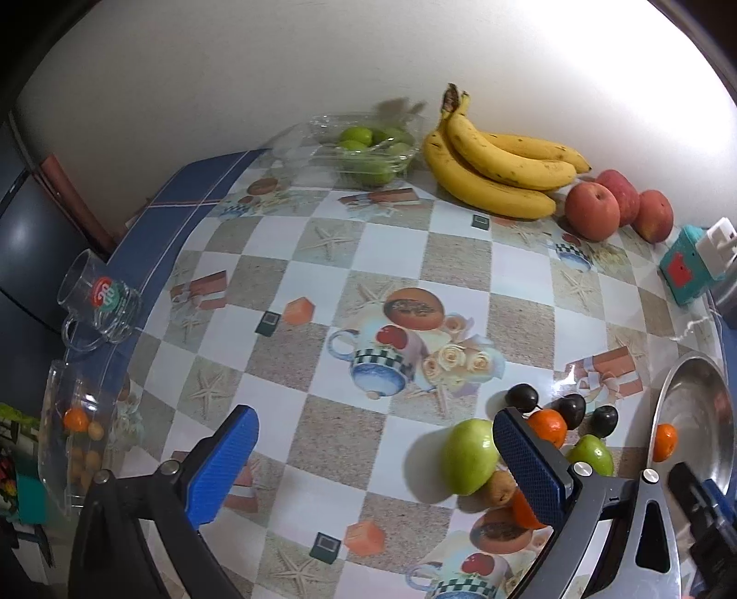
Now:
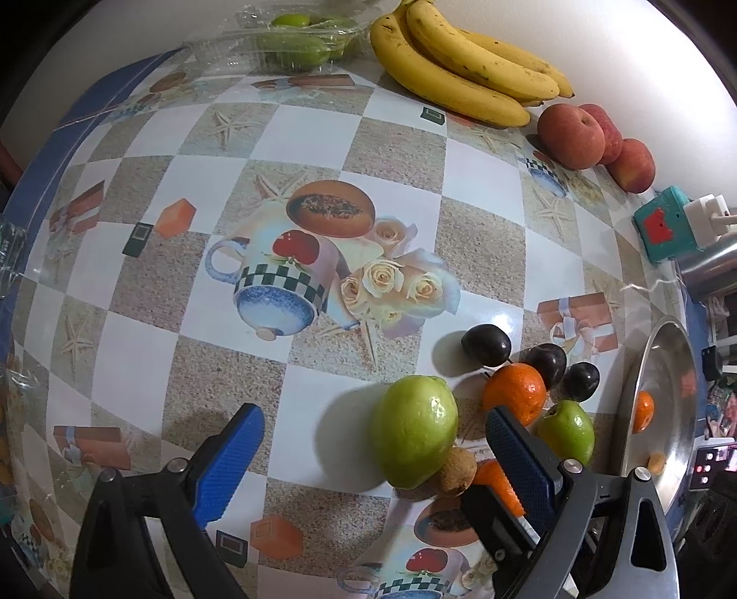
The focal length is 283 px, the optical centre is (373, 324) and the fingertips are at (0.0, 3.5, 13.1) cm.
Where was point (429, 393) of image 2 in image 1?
[479, 427]
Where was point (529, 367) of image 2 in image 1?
[553, 411]
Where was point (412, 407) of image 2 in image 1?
[467, 436]
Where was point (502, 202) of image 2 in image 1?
[535, 289]
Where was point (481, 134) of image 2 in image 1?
[518, 231]
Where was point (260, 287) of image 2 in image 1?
[368, 364]
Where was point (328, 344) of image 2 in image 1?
[415, 402]
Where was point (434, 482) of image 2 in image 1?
[486, 497]
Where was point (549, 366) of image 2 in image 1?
[571, 410]
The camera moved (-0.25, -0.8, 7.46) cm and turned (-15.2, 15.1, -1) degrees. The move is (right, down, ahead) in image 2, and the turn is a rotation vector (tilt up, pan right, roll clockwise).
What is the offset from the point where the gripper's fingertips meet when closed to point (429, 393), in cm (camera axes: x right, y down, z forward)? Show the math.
In image 1: (479, 427)
Lens distortion: too large to triangulate
Depth ≈ 11.1 cm
Right of the camera = (x - centre x) * depth / focal length = (429 - 373) * 11.1 / 283 = 2.2 cm
Down from the camera = (y - centre y) * depth / focal length = (393 - 324) * 11.1 / 283 = 2.7 cm
Offset = (right, down, depth) - fingertips = (2.2, 2.7, 11.1) - (0.0, 3.5, 13.1) = (2.2, -0.8, -2.0) cm
If I closed now, would that point be between the fingertips? maybe
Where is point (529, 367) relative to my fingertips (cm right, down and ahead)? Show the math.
In image 1: (553, 411)
Lens distortion: too large to triangulate
Depth ≈ 13.0 cm
Right of the camera ≈ 8.1 cm
Down from the camera ≈ 2.2 cm
Offset = (right, down, depth) - fingertips = (8.1, 2.2, 13.0) - (0.0, 3.5, 13.1) = (8.1, -1.3, -0.1) cm
If I closed now, would that point be between the fingertips? no
